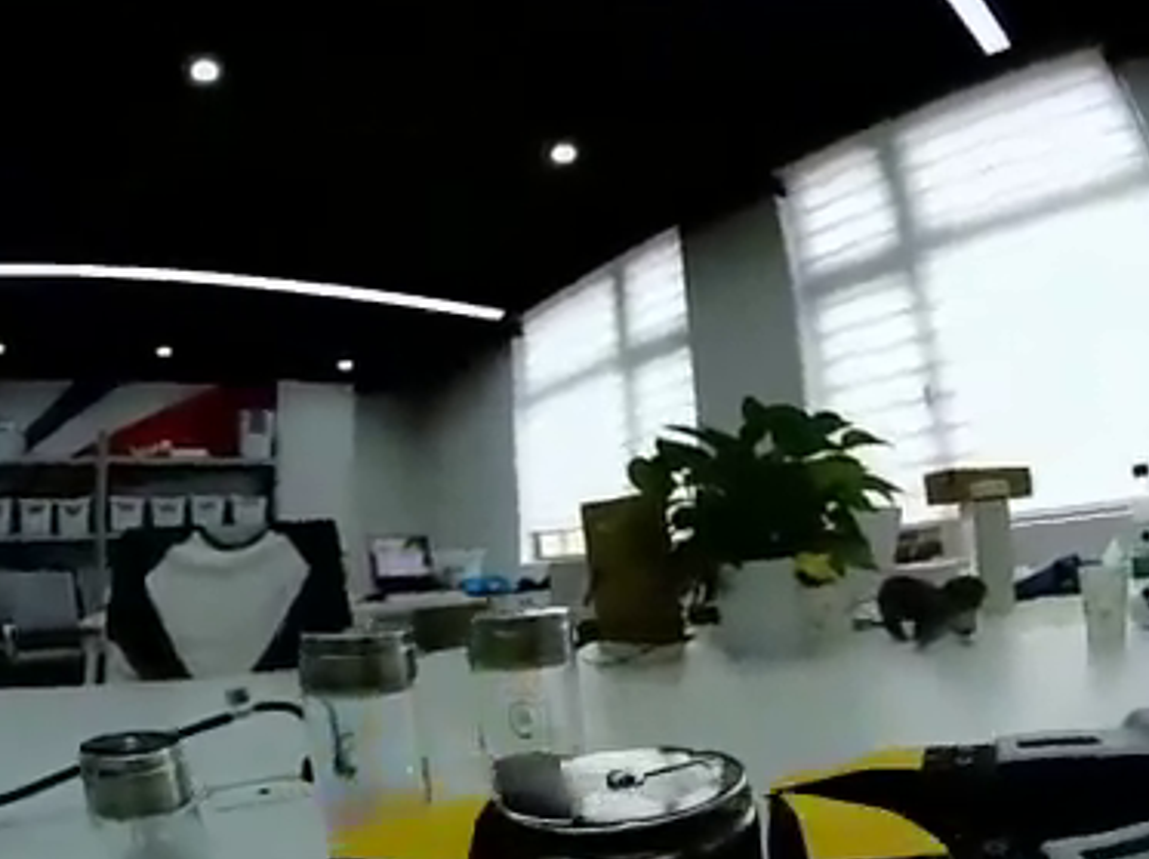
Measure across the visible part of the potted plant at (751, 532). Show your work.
Physical span ≈ 30.2 cm
Edge pixels: (678, 571), (866, 472)
Span in pixels = √((866 - 678)² + (571 - 472)²) = 212 px
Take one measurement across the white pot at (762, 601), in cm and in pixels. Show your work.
Physical span ≈ 12.5 cm
Edge pixels: (719, 608), (808, 608)
Span in pixels = 808 - 719 = 89 px
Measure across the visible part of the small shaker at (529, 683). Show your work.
Physical span ≈ 5.1 cm
Edge pixels: (472, 690), (576, 679)
Span in pixels = √((576 - 472)² + (690 - 679)²) = 105 px
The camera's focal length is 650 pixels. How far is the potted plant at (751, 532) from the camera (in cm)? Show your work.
Distance from the camera = focal length · physical span / span in pixels = 650 · 30.2 / 212 = 92.6 cm
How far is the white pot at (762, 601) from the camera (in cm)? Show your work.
Distance from the camera = focal length · physical span / span in pixels = 650 · 12.5 / 89 = 91.3 cm
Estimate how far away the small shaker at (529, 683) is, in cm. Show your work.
Distance from the camera = focal length · physical span / span in pixels = 650 · 5.1 / 105 = 31.6 cm
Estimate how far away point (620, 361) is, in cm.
365.7
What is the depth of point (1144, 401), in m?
1.67
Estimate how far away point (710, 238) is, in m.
3.07
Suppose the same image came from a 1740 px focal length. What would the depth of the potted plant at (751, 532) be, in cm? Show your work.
Distance from the camera = focal length · physical span / span in pixels = 1740 · 30.2 / 212 = 247.9 cm
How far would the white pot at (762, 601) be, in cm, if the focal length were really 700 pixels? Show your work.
Distance from the camera = focal length · physical span / span in pixels = 700 · 12.5 / 89 = 98.3 cm
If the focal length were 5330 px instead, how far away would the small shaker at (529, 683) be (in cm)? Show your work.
Distance from the camera = focal length · physical span / span in pixels = 5330 · 5.1 / 105 = 258.9 cm
